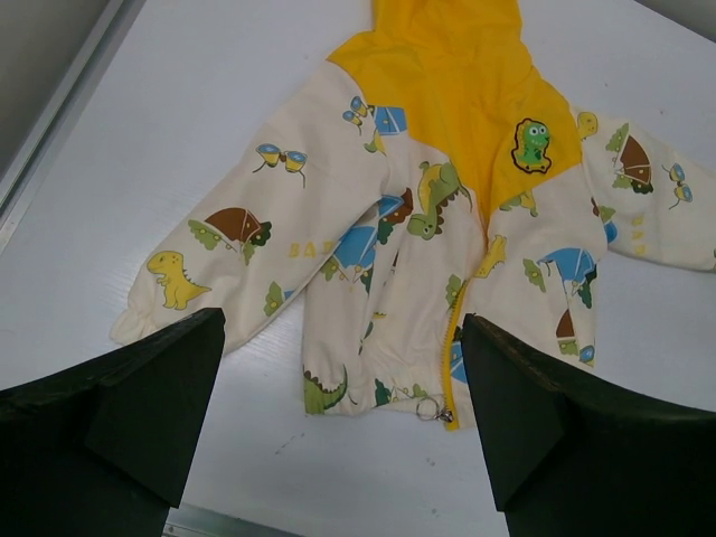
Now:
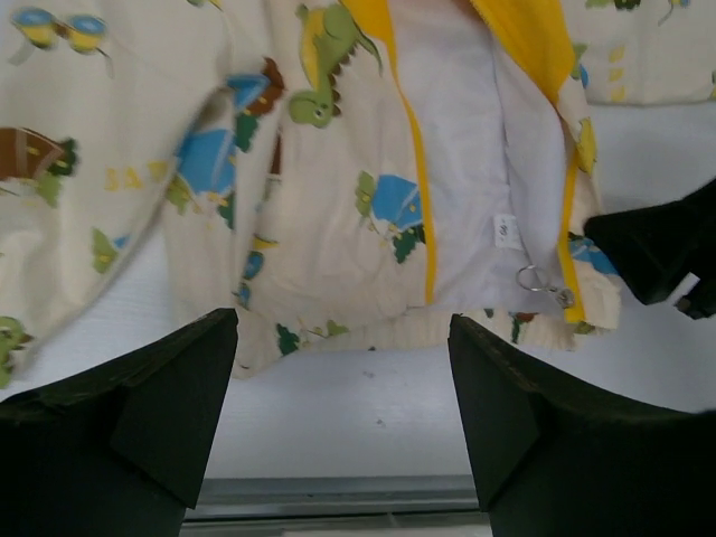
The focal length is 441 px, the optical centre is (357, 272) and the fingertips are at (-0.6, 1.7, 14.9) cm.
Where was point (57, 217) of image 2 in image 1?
[247, 272]
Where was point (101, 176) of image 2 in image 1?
[286, 247]
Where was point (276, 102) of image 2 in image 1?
[406, 216]
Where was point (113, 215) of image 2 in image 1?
[290, 274]
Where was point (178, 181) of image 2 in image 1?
[331, 258]
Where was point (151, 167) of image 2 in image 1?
[325, 244]
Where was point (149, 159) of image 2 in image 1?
[325, 239]
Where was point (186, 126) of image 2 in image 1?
[353, 221]
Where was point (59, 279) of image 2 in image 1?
[238, 315]
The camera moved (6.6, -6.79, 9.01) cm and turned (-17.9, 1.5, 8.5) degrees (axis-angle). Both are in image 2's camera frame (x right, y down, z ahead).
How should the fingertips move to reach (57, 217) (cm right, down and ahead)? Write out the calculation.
In image 1: (247, 272)
Lens distortion: small
With the camera's turn undone = (247, 272) rotated by (17.9, -1.5, -8.5) degrees = (220, 148)
Shift in x = 220 - 57 = 163 px
Pixels from centre = 220 - 357 = -137 px
Depth = (focal length · move right - pixels from centre · move ahead) / shift = (441 · 6.6 - (-137) · 9.01) / 163 = (2910.6 - (-1234.37)) / 163 = 4144.97 / 163 = 25.4 cm
Right of the camera ≈ -17.5 cm
Down from the camera ≈ -3.2 cm
From the fingertips = (right, down, depth) - fingertips = (-17.5, -3.2, 25.4) - (-0.6, 1.7, 14.9) = (-16.9, -4.9, 10.5) cm
Between the fingers? no
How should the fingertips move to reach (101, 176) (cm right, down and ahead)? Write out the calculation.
In image 1: (286, 247)
Lens distortion: small
With the camera's turn undone = (286, 247) rotated by (17.9, -1.5, -8.5) degrees = (255, 114)
Shift in x = 255 - 101 = 154 px
Pixels from centre = 255 - 357 = -102 px
Depth = (focal length · move right - pixels from centre · move ahead) / shift = (441 · 6.6 - (-102) · 9.01) / 154 = (2910.6 - (-919.02)) / 154 = 3829.62 / 154 = 24.9 cm
Right of the camera ≈ -14.7 cm
Down from the camera ≈ -5.5 cm
From the fingertips = (right, down, depth) - fingertips = (-14.7, -5.5, 24.9) - (-0.6, 1.7, 14.9) = (-14.1, -7.2, 10.0) cm
Between the fingers? no
